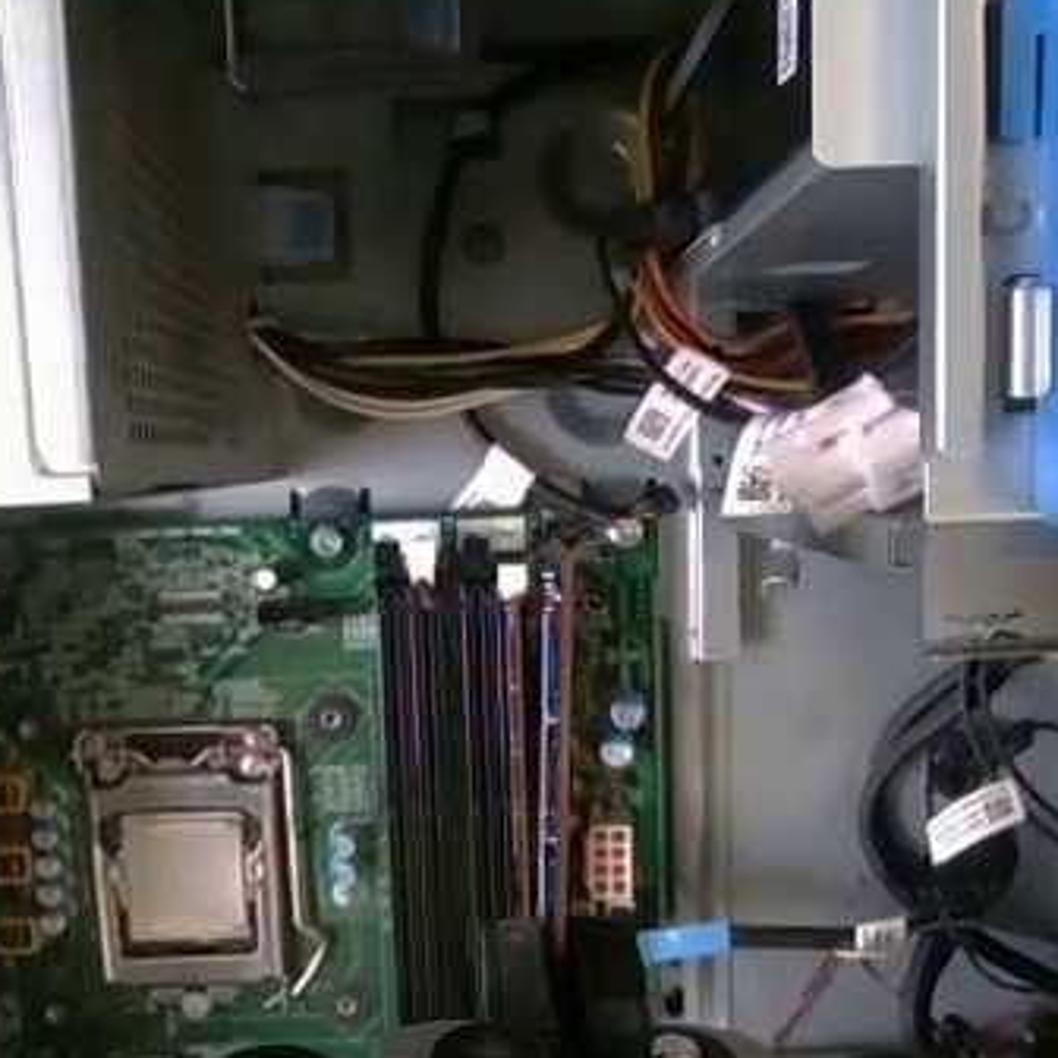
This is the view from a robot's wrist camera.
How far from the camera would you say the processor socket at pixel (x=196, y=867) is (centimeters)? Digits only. 30.9
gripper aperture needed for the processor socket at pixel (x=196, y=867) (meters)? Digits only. 0.051
